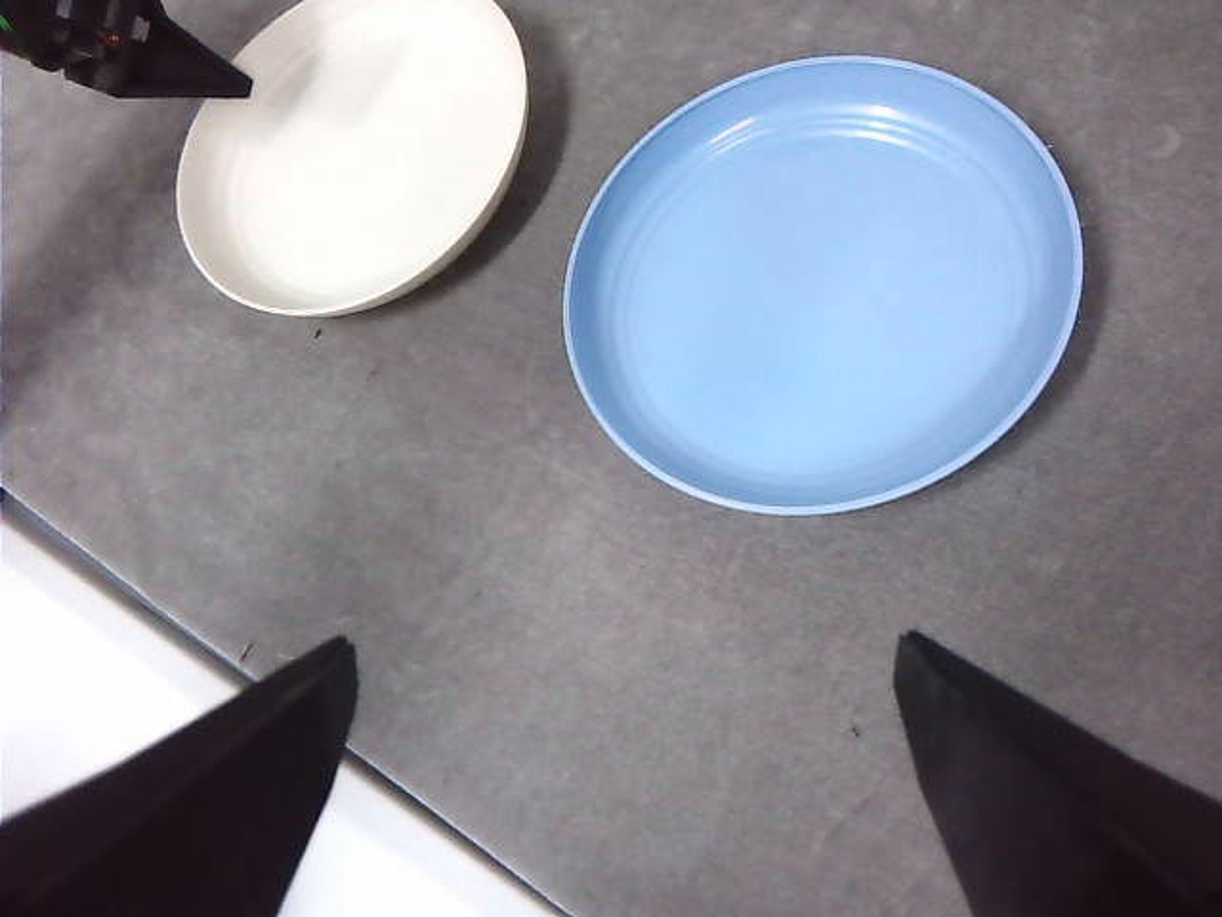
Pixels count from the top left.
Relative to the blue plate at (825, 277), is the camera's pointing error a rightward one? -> No.
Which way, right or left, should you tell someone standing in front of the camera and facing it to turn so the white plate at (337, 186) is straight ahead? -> Right.
